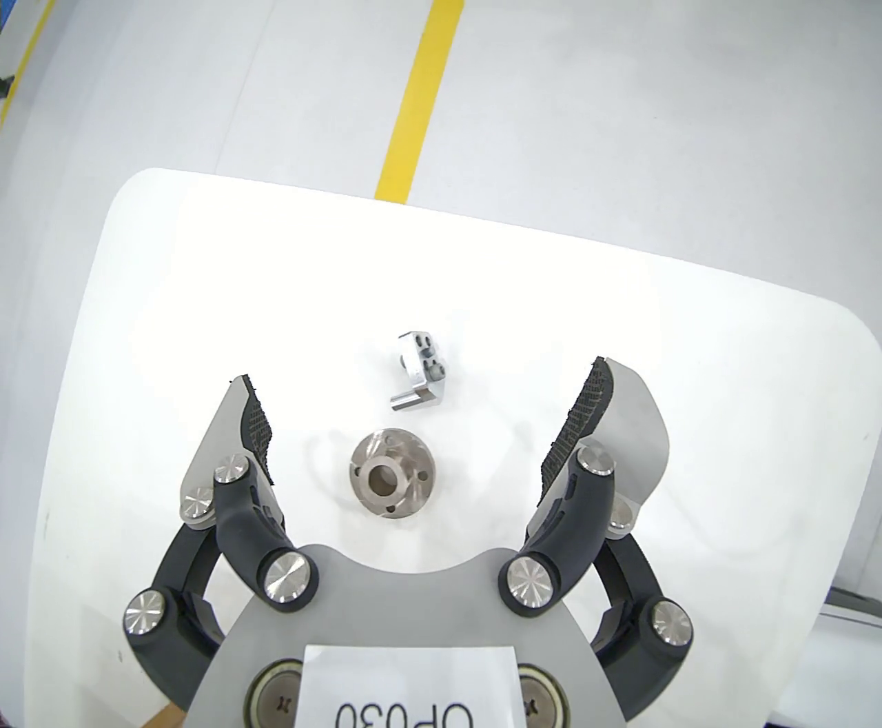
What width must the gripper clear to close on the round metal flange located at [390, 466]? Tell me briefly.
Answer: 5.2 cm or so.
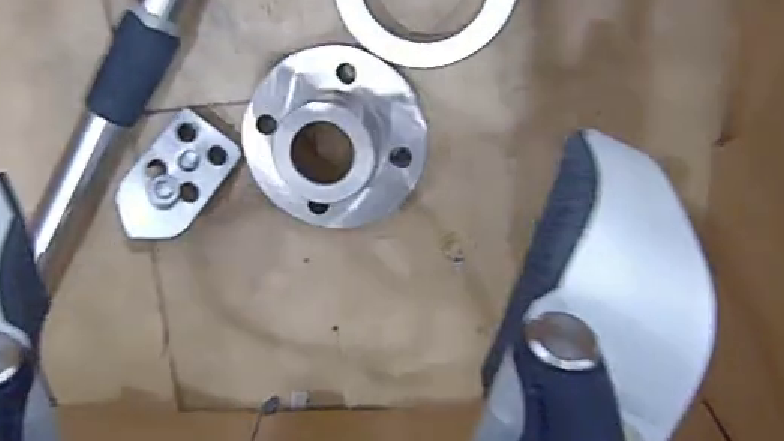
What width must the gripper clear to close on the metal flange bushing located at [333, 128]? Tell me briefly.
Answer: 5.5 cm or so.
